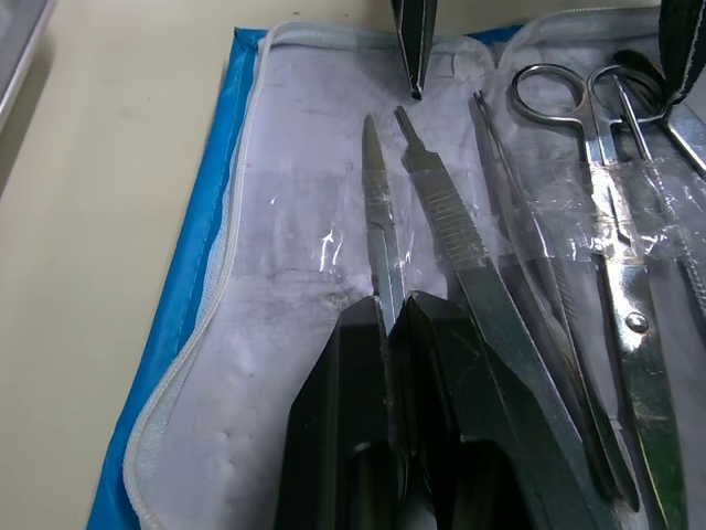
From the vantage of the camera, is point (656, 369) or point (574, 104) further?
point (574, 104)

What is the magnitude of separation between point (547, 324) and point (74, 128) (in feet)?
0.532

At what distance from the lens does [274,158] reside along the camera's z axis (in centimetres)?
12.4

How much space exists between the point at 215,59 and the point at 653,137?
0.143 meters

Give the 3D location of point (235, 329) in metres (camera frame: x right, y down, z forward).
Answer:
(-0.027, 0.015, 0.100)

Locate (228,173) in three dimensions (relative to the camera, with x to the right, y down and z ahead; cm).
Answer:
(-3.5, -2.6, 12.3)

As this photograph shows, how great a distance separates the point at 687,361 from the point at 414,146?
0.085 metres

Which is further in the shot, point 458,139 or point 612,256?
point 458,139

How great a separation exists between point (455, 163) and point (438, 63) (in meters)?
0.041

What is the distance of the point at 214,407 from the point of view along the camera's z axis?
9.2 centimetres

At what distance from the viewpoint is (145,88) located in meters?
0.154

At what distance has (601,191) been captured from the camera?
0.372 feet

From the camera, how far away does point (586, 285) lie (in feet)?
0.325

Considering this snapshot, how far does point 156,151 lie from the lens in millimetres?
135

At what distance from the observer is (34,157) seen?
0.146 m

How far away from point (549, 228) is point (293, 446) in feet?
0.271

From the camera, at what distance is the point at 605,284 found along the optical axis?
0.099 metres

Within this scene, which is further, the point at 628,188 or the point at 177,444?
the point at 628,188

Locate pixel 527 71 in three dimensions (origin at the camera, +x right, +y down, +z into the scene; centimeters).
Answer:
(5.5, -6.1, 13.7)

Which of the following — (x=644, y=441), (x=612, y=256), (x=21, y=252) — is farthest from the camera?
(x=21, y=252)

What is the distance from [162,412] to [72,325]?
0.041 meters

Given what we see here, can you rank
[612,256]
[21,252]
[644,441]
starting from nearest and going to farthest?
[644,441], [612,256], [21,252]

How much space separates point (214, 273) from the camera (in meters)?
0.107
